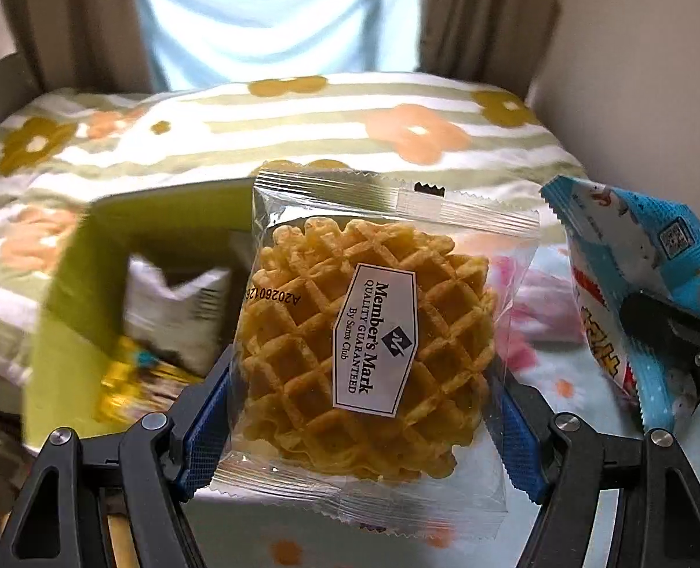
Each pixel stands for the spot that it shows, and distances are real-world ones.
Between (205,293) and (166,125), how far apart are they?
78.0 centimetres

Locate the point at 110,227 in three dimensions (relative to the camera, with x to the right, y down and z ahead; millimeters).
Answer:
(-227, -50, 279)

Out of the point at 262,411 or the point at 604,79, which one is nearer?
the point at 262,411

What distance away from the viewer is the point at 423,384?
86 millimetres

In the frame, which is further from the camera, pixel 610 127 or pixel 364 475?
pixel 610 127

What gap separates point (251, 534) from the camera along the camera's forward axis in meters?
0.221

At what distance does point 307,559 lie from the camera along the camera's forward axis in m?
0.213

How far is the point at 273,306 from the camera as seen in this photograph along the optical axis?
9.2cm

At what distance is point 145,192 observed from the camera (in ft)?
0.868

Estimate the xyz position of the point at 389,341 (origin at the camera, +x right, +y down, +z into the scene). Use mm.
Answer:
(10, 14, 88)

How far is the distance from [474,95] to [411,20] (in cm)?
39.1

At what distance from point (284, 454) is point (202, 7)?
4.195ft

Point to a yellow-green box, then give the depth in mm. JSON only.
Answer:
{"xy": [67, 321], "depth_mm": 222}

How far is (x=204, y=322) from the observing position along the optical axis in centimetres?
26.2

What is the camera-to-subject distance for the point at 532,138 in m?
0.828

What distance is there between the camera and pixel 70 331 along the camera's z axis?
224 millimetres

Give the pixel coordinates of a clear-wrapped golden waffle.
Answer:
(362, 350)

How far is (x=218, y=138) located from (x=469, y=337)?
2.813ft

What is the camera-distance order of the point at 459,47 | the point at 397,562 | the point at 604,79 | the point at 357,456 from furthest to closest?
the point at 459,47
the point at 604,79
the point at 397,562
the point at 357,456

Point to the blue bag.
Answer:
(635, 274)
